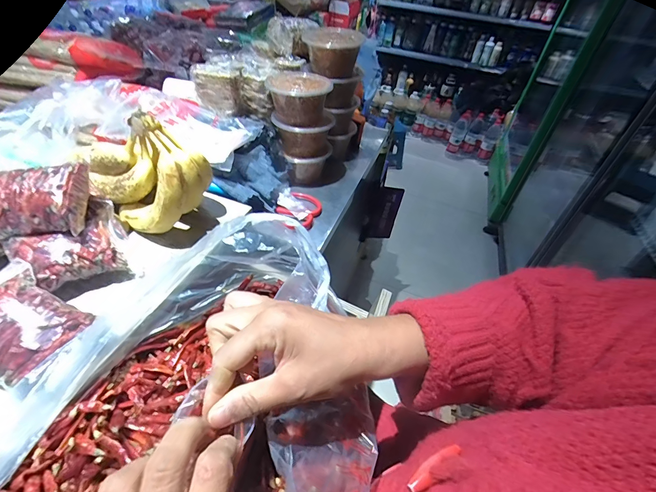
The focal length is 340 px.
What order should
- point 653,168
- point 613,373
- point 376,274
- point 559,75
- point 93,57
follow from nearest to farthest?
point 613,373, point 93,57, point 376,274, point 653,168, point 559,75

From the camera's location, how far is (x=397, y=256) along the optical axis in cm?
166.0

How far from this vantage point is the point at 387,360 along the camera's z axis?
245 millimetres

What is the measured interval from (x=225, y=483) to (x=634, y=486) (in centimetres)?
20.6

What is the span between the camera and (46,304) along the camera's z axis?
30.1cm

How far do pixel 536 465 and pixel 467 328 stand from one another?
0.10 metres

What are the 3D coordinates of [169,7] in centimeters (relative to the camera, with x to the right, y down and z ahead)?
(-106.0, -159.0, 225.2)

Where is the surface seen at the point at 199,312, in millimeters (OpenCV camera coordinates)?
(-150, 77, 393)

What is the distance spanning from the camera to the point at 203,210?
485mm

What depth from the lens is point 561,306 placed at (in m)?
0.30

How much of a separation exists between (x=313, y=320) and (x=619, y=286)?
0.26m

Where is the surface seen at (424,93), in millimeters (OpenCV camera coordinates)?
(751, -1192, 2635)

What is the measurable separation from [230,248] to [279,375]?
17.7 cm

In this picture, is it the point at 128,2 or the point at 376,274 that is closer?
the point at 376,274

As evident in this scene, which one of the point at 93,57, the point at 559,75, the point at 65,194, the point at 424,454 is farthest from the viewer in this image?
the point at 559,75

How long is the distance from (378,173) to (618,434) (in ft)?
2.92

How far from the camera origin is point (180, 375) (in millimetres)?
345

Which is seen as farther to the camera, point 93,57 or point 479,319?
point 93,57

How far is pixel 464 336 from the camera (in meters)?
0.27

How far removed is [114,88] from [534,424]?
27.97 inches

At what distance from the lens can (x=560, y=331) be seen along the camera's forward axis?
279 mm

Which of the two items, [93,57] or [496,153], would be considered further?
[496,153]

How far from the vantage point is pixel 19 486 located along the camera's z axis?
24.0 cm
